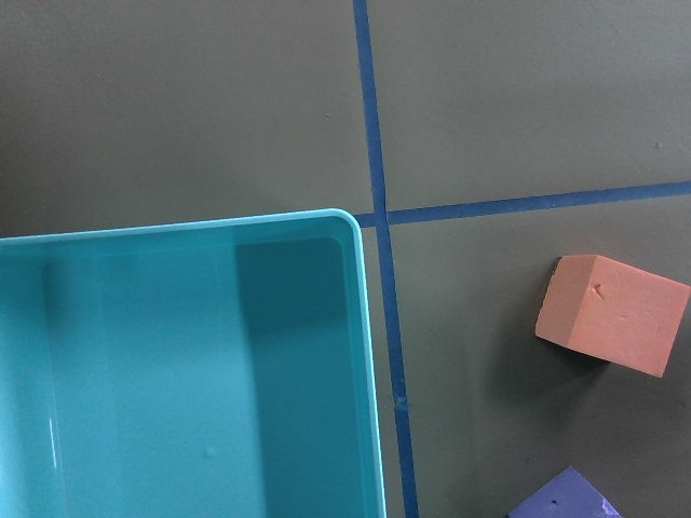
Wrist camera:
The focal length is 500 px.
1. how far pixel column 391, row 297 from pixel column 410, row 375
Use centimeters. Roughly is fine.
About 6 centimeters, straight-line.
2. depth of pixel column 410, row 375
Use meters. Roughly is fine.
I'd say 0.37 meters.
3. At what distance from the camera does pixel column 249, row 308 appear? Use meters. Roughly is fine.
Estimated at 0.36 meters.
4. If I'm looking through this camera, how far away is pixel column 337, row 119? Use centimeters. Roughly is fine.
Around 36 centimeters.
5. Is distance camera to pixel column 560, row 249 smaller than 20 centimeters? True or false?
false
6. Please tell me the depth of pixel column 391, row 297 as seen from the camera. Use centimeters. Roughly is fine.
Pixel column 391, row 297 sits about 37 centimeters away.
